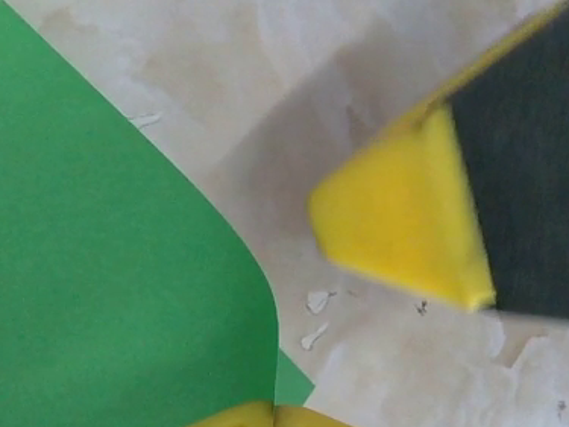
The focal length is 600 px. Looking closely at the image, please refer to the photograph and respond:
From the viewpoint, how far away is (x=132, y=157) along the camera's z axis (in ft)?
0.471

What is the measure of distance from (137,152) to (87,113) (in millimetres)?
15

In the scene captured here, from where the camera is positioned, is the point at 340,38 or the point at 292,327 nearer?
the point at 292,327

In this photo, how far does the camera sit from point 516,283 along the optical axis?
0.314 ft

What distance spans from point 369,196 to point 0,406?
0.085m

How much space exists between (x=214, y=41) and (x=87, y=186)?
2.16 inches

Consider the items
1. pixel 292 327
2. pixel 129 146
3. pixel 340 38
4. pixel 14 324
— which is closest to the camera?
pixel 14 324

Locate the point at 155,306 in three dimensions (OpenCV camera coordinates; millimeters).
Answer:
(-31, 22, 142)

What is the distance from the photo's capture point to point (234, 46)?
0.166 meters

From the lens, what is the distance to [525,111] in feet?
0.299

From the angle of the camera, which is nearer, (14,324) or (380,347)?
(14,324)

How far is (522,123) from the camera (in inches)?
3.60

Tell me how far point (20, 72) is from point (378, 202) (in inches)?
3.35

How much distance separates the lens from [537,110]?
0.091 metres

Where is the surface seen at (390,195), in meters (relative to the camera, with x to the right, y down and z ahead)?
(0.018, -0.003, 0.103)

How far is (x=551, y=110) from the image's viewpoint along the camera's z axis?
0.090 meters

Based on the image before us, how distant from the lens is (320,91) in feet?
0.598

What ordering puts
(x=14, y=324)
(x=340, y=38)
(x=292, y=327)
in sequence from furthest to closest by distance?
(x=340, y=38), (x=292, y=327), (x=14, y=324)

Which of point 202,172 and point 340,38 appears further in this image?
point 340,38

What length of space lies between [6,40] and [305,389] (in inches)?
4.57

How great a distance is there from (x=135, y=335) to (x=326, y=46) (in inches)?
4.12

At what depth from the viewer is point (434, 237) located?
0.098 m

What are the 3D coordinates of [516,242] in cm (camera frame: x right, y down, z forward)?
(3.7, 0.5, 9.5)
